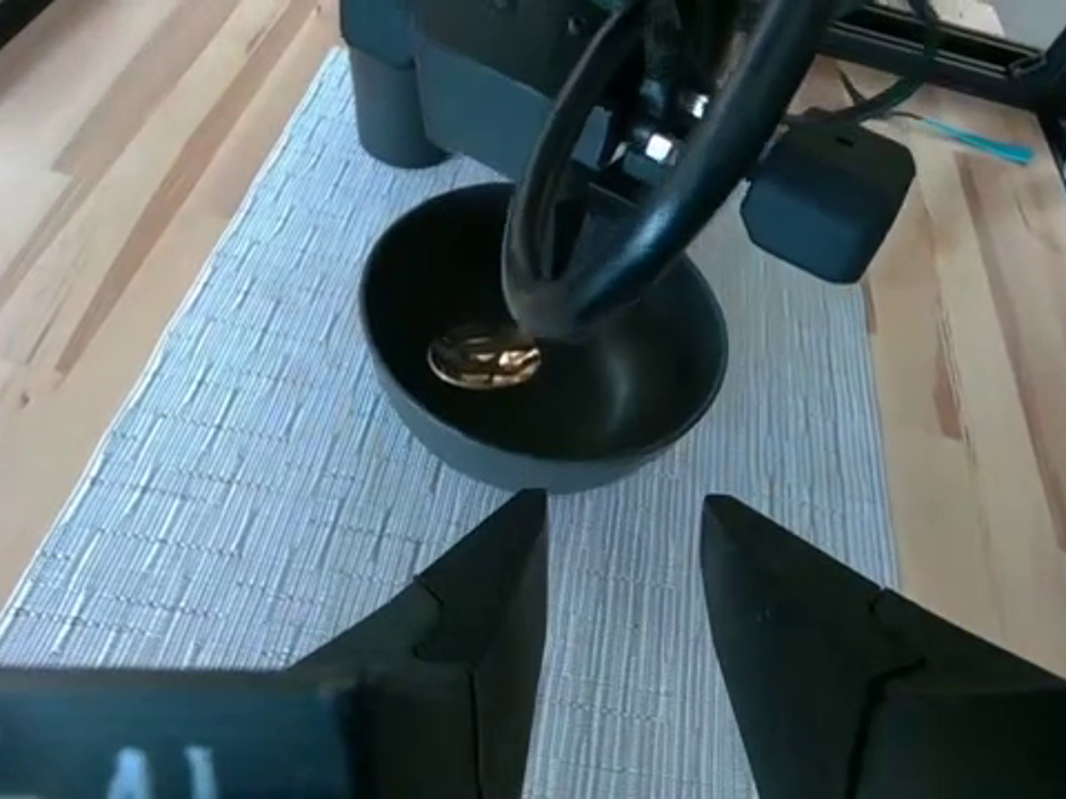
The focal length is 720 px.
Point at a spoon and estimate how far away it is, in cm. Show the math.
Pixel: (483, 356)
Endpoints: (427, 357), (540, 357)
Size in the image = 540 - 427 = 113 px
Physical size ~ 5.5 cm
Distance from the camera = focal length * physical size / size in the image = 720 * 5.5 / 113 = 35.0 cm
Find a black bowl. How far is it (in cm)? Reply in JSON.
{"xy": [556, 433], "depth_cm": 34.3}
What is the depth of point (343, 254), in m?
0.39
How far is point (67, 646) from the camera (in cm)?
26.7
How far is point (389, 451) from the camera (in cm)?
33.4
